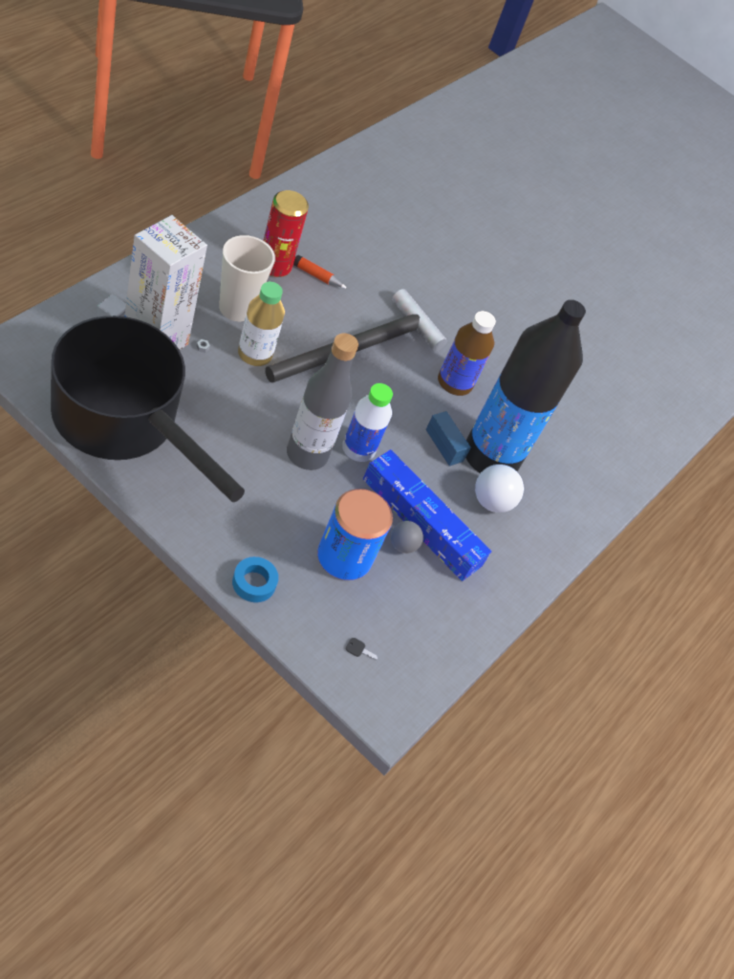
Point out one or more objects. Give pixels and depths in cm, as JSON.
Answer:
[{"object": "key", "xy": [358, 648], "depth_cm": 148.2}]

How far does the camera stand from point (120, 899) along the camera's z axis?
6.145 ft

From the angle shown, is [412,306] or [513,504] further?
[412,306]

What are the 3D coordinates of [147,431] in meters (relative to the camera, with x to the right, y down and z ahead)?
(-0.282, -0.074, 1.526)

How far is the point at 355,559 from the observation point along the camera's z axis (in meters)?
1.493

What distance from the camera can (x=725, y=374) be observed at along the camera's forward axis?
6.390 feet

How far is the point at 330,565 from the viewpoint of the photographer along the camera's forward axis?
59.83 inches

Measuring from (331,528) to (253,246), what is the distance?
0.470m

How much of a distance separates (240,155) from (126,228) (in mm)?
407

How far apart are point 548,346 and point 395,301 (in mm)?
398

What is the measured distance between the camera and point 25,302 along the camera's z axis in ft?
8.235

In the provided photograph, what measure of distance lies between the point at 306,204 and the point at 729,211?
90.6 cm

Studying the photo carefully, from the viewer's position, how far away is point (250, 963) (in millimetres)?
1867

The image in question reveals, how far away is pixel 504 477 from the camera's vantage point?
1.616 metres

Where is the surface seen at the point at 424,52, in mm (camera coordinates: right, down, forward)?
(166, -1252, 3394)

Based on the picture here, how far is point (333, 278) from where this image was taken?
182.6 cm

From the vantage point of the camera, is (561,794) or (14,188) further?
(14,188)

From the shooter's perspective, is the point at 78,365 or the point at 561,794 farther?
the point at 561,794
